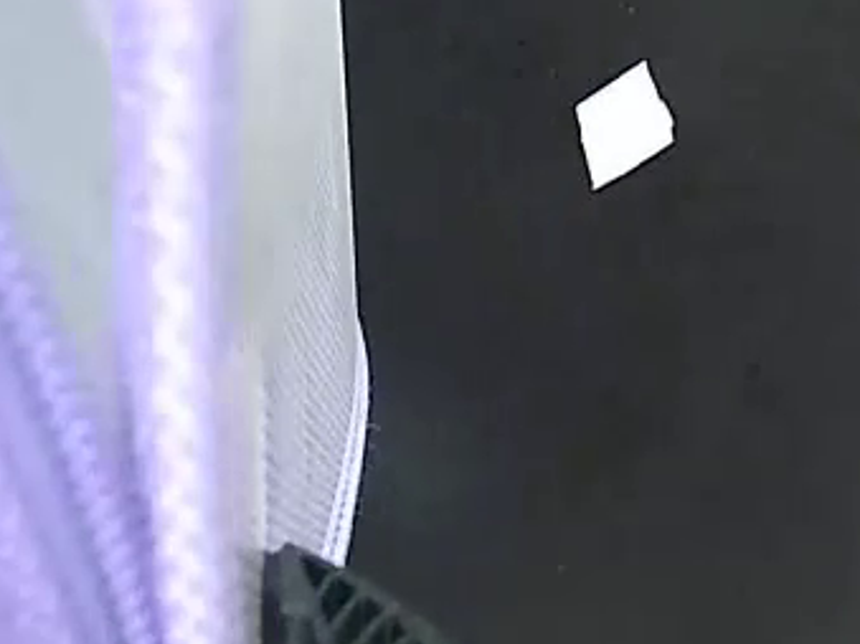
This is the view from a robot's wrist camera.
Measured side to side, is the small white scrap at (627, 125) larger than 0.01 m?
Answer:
yep
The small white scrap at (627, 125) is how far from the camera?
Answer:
Close to 268 mm.
